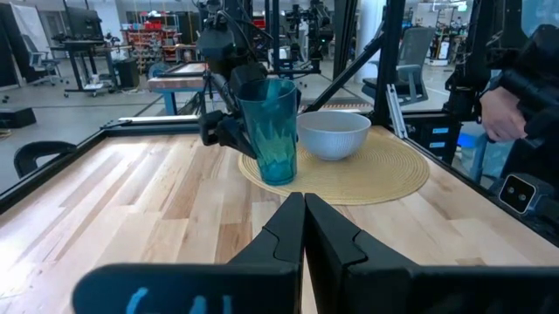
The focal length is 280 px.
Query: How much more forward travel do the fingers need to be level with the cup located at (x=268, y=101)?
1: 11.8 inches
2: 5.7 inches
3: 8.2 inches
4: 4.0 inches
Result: 1
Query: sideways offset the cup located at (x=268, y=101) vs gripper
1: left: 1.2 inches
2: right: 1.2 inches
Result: 1
